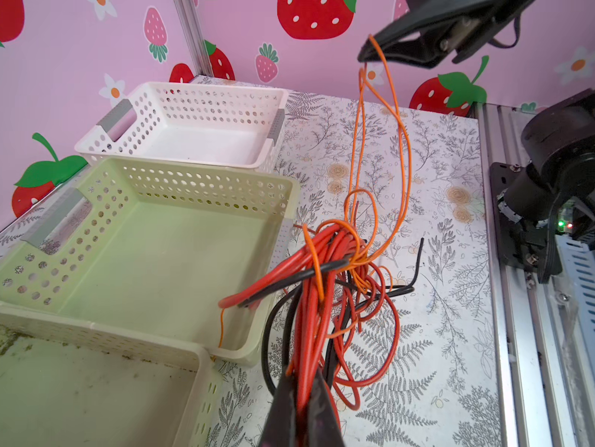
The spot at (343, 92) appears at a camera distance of 0.67m.
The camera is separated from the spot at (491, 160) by 0.46m.
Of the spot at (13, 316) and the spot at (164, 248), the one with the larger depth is the spot at (164, 248).
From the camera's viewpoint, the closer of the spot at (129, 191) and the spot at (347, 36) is the spot at (129, 191).
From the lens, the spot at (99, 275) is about 0.35m away.
